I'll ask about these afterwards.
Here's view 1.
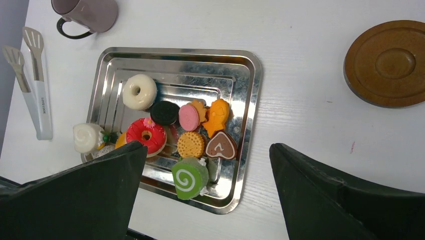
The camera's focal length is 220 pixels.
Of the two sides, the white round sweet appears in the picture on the left.
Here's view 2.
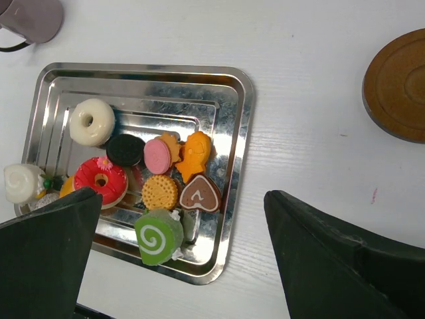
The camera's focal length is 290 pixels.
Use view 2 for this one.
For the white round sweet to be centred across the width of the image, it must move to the right.
